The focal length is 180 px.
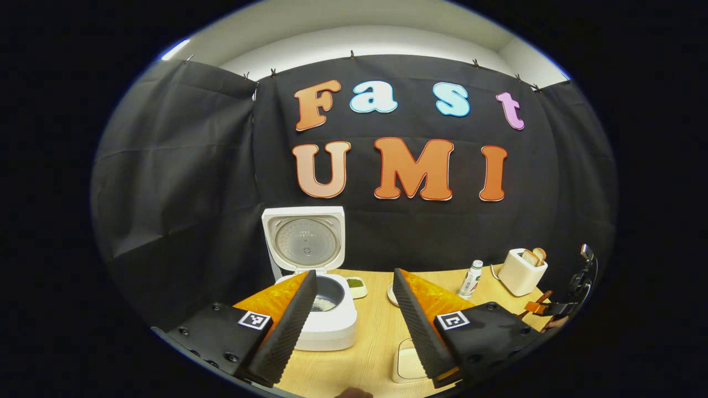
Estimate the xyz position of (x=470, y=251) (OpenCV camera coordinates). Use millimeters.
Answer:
(561, 271, 686)

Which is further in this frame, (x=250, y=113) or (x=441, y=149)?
(x=250, y=113)

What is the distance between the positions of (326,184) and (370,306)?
67.6cm

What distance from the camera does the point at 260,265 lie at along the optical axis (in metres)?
0.95

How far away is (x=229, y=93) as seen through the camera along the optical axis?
689 mm

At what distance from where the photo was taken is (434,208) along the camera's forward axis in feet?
2.41

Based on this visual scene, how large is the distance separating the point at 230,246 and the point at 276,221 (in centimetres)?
55.6

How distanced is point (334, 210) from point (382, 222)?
40.5 cm

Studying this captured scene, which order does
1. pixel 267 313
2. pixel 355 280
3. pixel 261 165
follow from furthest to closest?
pixel 261 165 → pixel 355 280 → pixel 267 313

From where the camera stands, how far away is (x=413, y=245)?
79.7 centimetres

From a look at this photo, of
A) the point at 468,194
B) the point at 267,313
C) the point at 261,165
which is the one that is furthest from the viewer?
the point at 261,165

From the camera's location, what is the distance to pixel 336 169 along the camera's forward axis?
2.838 feet

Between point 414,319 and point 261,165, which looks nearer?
point 414,319

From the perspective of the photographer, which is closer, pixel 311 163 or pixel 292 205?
pixel 311 163

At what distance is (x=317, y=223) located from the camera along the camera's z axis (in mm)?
493

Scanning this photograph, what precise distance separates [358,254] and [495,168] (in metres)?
0.83

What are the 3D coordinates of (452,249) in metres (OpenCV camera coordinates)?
(0.469, 0.257, 0.723)

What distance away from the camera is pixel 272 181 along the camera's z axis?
102.8cm

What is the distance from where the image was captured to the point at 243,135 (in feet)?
2.87

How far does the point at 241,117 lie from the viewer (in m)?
0.84

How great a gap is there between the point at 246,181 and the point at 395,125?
89.9cm

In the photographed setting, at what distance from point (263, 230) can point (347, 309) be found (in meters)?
0.89

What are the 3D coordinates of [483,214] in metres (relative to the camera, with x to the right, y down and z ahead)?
(0.586, 0.068, 0.641)
